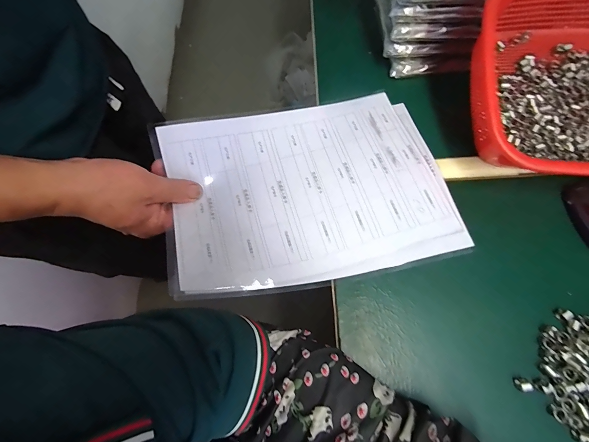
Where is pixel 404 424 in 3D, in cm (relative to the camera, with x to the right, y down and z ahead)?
(7.6, 13.8, 19.9)

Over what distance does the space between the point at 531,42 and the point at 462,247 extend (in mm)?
268

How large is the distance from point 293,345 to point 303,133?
24.6 cm

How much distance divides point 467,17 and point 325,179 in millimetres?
263

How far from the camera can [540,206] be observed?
32.4cm

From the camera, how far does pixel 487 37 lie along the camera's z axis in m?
0.27

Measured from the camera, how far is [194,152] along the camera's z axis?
336mm

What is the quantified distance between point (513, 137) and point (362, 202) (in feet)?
0.62

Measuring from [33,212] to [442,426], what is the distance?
34.9 cm

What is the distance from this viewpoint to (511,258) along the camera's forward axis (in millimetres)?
334

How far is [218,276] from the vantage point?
264 mm

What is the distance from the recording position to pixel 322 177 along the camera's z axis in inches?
13.40

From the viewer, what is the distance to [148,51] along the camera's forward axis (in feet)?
4.42

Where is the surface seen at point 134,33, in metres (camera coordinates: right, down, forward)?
(-0.690, -0.815, 1.255)

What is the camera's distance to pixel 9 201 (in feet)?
0.75

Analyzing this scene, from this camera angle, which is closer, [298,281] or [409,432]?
[409,432]

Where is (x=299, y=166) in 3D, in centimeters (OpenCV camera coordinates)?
(0.6, -6.6, 34.7)

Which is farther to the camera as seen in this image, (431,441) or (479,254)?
(479,254)

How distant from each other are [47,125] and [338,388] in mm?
382

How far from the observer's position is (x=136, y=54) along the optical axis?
4.033 feet

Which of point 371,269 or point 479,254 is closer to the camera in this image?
point 371,269

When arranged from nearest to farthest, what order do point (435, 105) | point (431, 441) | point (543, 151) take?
point (431, 441) → point (543, 151) → point (435, 105)

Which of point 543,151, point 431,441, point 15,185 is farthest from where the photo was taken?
point 543,151
